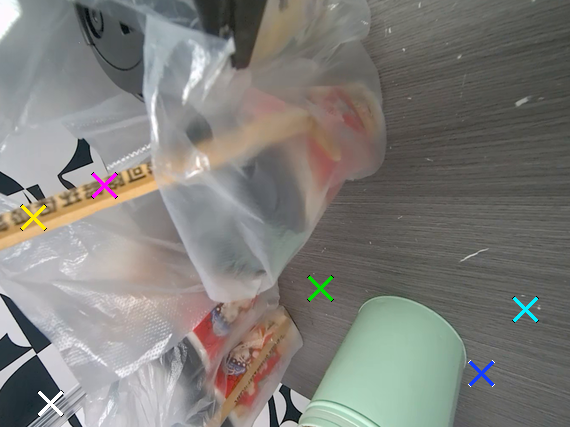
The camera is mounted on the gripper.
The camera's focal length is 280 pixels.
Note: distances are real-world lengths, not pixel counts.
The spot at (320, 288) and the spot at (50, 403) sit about 70.5 cm from each other.
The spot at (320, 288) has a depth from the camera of 38.5 cm.
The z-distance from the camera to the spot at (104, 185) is 9.4 cm.
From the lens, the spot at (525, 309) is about 26.6 cm away.
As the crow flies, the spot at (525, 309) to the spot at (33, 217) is 33.5 cm.
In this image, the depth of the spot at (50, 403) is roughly 58.6 cm.
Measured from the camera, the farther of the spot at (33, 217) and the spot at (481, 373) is the spot at (481, 373).
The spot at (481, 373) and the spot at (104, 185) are 36.7 cm apart.
